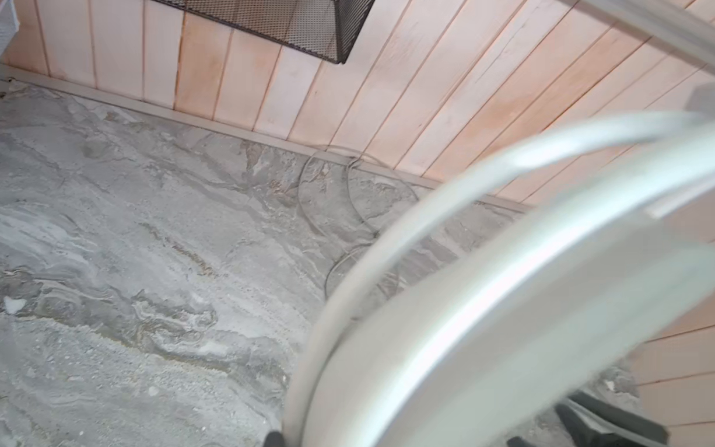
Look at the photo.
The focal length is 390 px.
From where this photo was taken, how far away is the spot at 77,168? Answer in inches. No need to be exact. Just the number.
19
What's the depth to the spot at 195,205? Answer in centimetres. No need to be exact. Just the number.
54
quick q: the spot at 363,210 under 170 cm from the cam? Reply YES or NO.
YES.
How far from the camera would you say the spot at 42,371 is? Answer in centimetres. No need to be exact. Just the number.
37
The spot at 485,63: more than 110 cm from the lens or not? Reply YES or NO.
NO.
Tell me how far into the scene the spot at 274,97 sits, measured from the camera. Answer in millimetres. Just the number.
632
